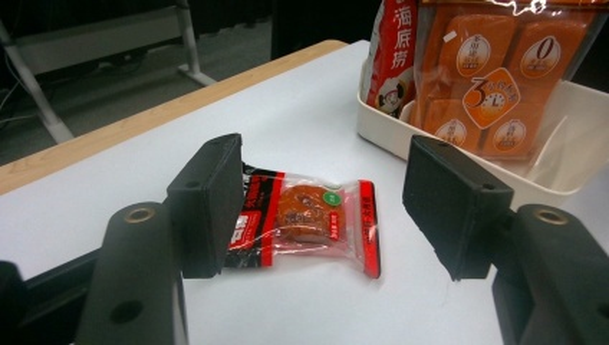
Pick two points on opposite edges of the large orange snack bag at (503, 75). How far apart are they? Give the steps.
True size ≈ 13.8 cm
Edges: (415, 67), (558, 81)
Size in the image = √((558 − 415)² + (81 − 67)²) = 144 px
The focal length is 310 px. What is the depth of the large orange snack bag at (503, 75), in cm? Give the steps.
Depth = focal length × true size ÷ size in the image = 310 × 13.8 ÷ 144 = 29.7 cm
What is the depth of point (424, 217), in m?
0.096
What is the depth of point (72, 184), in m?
0.300
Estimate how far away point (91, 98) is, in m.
1.639
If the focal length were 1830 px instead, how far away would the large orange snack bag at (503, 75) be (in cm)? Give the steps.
Depth = focal length × true size ÷ size in the image = 1830 × 13.8 ÷ 144 = 175.4 cm
